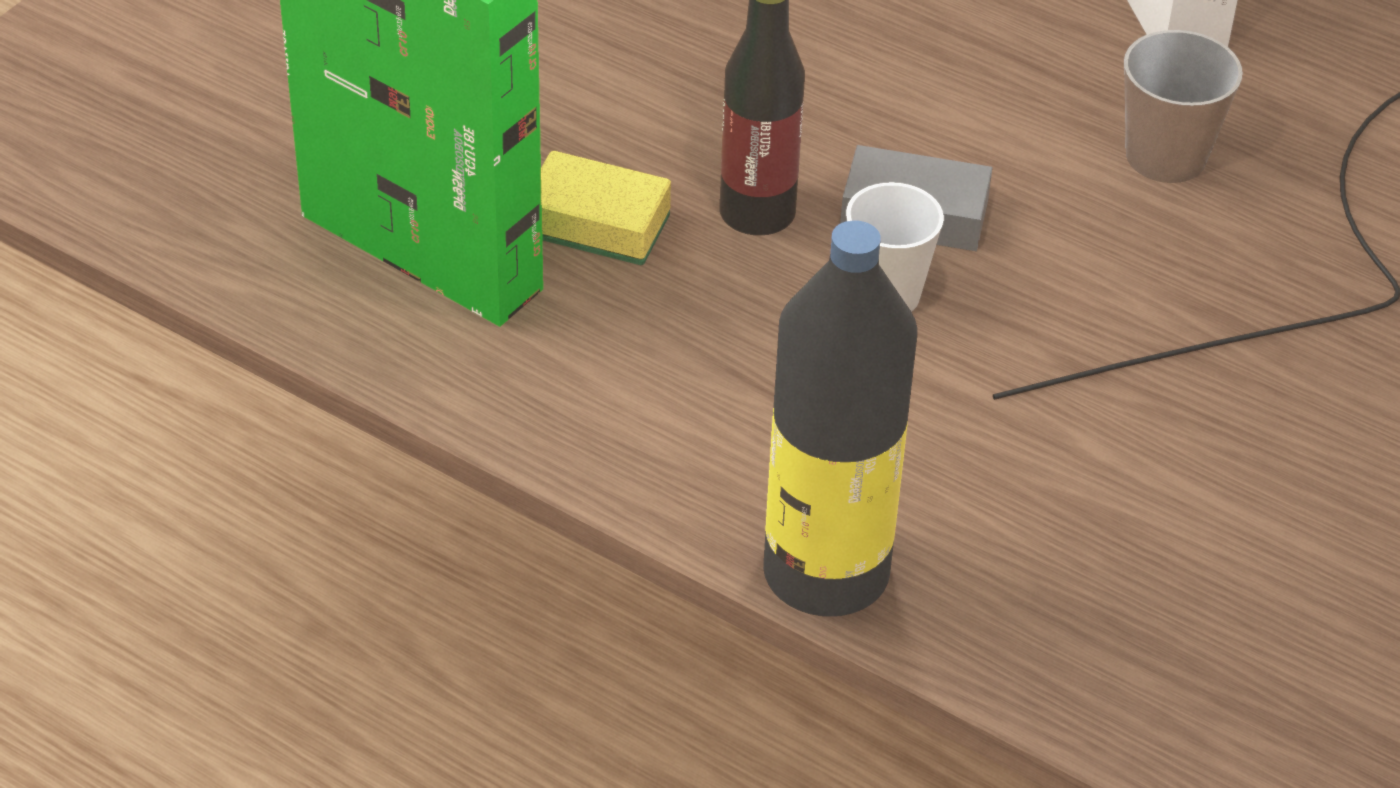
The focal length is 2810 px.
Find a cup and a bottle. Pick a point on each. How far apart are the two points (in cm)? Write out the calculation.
Cup: pixel (1176, 102), depth ≈ 215.9 cm
Bottle: pixel (839, 431), depth ≈ 178.3 cm
Difference in the image plane ≈ 37.2 cm
Depth difference = 215.9 − 178.3 = 37.6 cm
Distance = √(difference in the image plane² + depth difference²) = √(37.2² + 37.6²) = 52.9 cm
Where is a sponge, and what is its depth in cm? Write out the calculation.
Position in the image: (602, 207)
Opposite edges: (542, 194), (664, 224)
Size in the image = √((664 − 542)² + (224 − 194)²) = 126 px
Real size ≈ 9.6 cm
Distance from the camera = focal length × real size / size in the image = 2810 × 9.6 / 126 = 214.1 cm
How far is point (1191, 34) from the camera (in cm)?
221.8
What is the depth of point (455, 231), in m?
2.062
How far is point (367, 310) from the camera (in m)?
2.109
